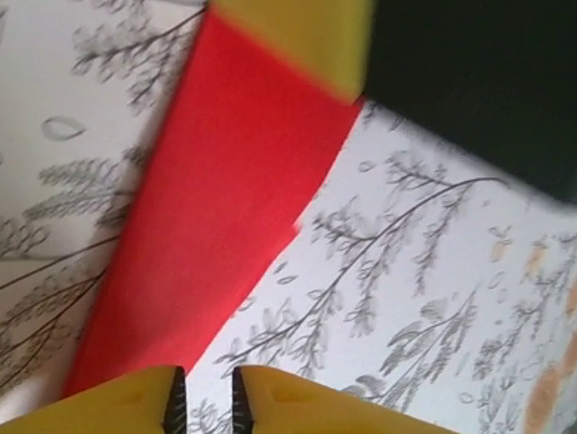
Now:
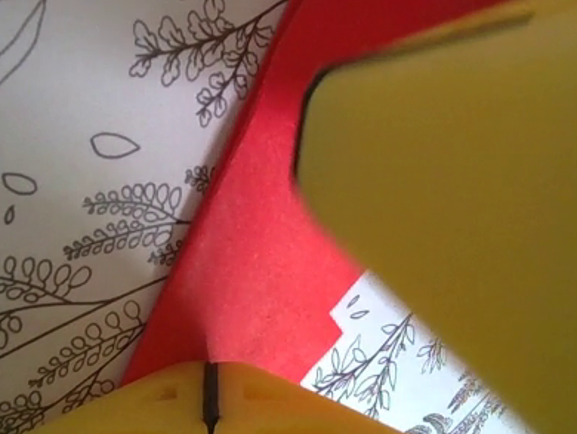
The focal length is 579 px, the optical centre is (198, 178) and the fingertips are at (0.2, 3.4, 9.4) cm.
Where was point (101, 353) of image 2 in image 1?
[58, 301]
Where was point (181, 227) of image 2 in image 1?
[122, 197]
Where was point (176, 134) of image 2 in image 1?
[114, 120]
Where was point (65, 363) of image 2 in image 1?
[29, 309]
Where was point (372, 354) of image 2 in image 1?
[301, 317]
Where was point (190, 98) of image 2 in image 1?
[123, 92]
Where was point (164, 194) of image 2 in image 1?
[106, 170]
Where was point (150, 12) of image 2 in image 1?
[86, 24]
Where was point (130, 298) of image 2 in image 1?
[81, 256]
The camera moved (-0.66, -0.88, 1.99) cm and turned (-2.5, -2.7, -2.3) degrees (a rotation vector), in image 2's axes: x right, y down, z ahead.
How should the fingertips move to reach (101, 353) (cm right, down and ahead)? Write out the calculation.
Same point in image 1: (58, 301)
Lens distortion: small
Without the rotation = (58, 301) rotated by (2.5, 2.7, 2.3) degrees = (83, 269)
Disparity in y = 269 - 353 = -84 px
Pixels from centre = 269 - 178 = 91 px
Depth = (focal length * move down - pixels from centre * move ahead) / disparity = (579 * (-0.88) - 91 * 1.99) / (-84) = (-509.52 - 181.09) / (-84) = -690.61 / (-84) = 8.2 cm
Right of the camera = (x - centre x) * depth / focal length = (101 - 198) * 8.2 / 579 = -1.4 cm
Down from the camera = (y - centre y) * depth / focal length = (353 - 178) * 8.2 / 579 = 2.5 cm
From the fingertips = (right, down, depth) - fingertips = (-1.4, 2.5, 8.2) - (0.2, 3.4, 9.4) = (-1.6, -0.9, -1.2) cm
If I closed now, would that point be between the fingertips? maybe
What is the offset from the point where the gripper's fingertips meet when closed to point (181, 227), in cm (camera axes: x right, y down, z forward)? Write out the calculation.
Same point in image 1: (122, 197)
Lens distortion: small
Without the rotation = (122, 197) rotated by (2.5, 2.7, 2.3) degrees = (149, 169)
Disparity in y = 169 - 227 = -58 px
Pixels from centre = 169 - 178 = -9 px
Depth = (focal length * move down - pixels from centre * move ahead) / disparity = (579 * (-0.88) - (-9) * 1.99) / (-58) = (-509.52 - (-17.91)) / (-58) = -491.61 / (-58) = 8.5 cm
Right of the camera = (x - centre x) * depth / focal length = (181 - 198) * 8.5 / 579 = -0.2 cm
Down from the camera = (y - centre y) * depth / focal length = (227 - 178) * 8.5 / 579 = 0.7 cm
From the fingertips = (right, down, depth) - fingertips = (-0.2, 0.7, 8.5) - (0.2, 3.4, 9.4) = (-0.4, -2.7, -0.9) cm
If I closed now, would that point be between the fingertips? no
